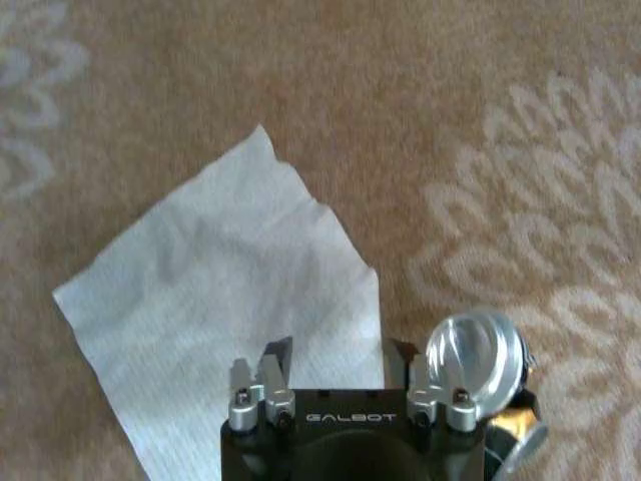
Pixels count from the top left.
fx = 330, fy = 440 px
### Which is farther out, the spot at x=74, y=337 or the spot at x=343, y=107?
the spot at x=343, y=107

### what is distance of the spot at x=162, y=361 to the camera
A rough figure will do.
9 inches

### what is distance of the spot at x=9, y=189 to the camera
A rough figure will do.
10 inches

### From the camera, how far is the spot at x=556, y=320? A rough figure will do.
10 inches

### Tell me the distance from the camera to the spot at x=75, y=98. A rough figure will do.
11 inches

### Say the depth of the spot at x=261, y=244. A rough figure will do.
10 inches

